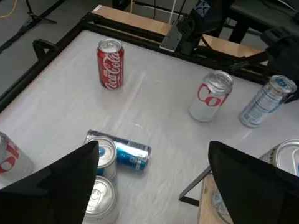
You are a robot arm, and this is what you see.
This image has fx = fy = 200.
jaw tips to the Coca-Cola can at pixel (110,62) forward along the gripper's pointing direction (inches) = 15
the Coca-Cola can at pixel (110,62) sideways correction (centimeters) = left: 7
